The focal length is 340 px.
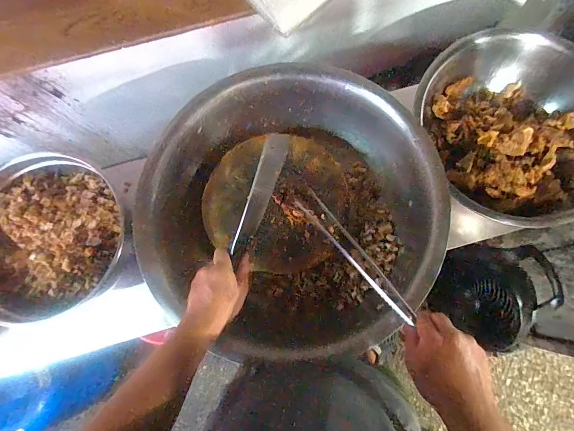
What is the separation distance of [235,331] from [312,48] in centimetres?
66.8

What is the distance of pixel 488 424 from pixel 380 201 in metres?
0.46

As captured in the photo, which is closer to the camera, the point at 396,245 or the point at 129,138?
the point at 396,245

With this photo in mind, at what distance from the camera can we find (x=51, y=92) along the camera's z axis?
29.65 inches

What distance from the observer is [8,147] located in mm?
901

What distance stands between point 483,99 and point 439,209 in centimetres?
38.0

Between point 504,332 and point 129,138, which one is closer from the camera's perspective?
point 504,332

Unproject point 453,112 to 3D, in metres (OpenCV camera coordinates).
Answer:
(0.369, -0.225, 0.716)

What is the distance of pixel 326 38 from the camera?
803 mm

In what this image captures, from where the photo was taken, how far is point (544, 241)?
958 millimetres

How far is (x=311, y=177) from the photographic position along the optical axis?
2.255ft

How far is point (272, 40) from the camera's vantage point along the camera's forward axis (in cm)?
76.8

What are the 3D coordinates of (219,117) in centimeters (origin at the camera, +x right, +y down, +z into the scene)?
(-13.5, -20.0, 69.9)

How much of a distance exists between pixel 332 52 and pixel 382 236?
0.48 m

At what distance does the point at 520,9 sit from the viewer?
848 mm

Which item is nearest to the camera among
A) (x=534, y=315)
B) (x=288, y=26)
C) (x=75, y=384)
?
(x=288, y=26)

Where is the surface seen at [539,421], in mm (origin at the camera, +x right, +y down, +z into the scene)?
(974, 789, 1225)

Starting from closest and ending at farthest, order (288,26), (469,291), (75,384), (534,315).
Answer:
(288,26) → (534,315) → (469,291) → (75,384)

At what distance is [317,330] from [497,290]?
404mm

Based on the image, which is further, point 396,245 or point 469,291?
point 469,291

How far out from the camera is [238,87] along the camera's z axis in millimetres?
676

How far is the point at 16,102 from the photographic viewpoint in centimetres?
76.9

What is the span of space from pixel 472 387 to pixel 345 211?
0.38 meters
